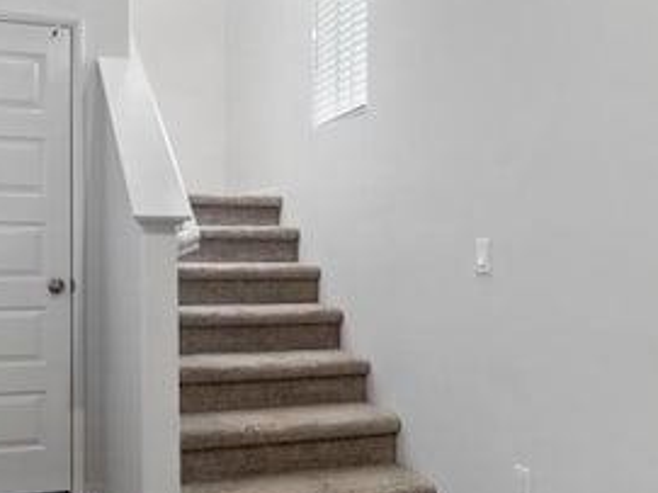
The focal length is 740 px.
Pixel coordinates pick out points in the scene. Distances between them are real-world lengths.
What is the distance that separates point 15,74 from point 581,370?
8.09 ft

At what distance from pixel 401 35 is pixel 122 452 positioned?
77.0 inches

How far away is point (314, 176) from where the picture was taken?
3.81 m

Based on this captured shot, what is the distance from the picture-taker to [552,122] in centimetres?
228

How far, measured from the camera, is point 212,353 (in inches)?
128

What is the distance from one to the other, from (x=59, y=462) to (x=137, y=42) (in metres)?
2.75

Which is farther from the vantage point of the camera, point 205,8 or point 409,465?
point 205,8

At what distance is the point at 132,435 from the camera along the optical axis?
97.3 inches

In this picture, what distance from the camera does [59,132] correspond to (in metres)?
3.11

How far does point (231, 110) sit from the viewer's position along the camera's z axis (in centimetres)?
489

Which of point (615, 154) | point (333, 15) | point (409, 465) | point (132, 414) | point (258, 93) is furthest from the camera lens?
point (258, 93)

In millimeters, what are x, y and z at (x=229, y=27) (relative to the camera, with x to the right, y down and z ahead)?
(-692, -1482, 4929)

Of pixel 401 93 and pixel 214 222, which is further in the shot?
pixel 214 222

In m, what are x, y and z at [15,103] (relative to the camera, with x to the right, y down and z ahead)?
(-1.36, -0.62, 3.02)

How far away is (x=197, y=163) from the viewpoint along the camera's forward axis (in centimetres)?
487

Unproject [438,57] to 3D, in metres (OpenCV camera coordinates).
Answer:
(0.38, -0.70, 2.80)

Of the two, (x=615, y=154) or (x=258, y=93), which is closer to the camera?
(x=615, y=154)

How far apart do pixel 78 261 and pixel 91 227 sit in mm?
160

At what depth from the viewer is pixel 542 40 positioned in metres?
2.30

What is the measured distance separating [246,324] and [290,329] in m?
0.23

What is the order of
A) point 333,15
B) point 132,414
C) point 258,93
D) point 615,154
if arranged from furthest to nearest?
point 258,93 > point 333,15 > point 132,414 > point 615,154

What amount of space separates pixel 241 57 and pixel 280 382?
2442 mm

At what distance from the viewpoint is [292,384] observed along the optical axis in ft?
10.3
